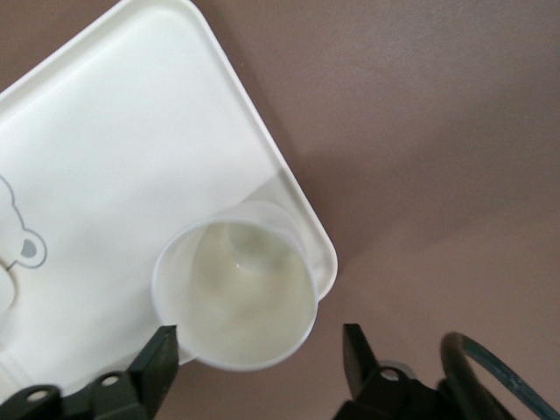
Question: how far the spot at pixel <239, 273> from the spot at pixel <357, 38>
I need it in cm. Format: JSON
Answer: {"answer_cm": 16.7}

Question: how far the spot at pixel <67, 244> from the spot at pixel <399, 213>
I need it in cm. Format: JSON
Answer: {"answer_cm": 23.4}

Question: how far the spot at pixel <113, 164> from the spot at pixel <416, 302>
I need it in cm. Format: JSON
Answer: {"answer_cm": 22.9}

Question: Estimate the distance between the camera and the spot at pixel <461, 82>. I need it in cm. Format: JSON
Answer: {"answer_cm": 20.0}

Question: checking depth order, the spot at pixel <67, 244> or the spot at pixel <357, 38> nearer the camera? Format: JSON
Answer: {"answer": "spot at pixel <357, 38>"}

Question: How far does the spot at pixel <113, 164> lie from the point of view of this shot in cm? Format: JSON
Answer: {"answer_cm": 22.4}

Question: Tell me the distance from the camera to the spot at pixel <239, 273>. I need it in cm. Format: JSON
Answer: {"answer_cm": 23.3}

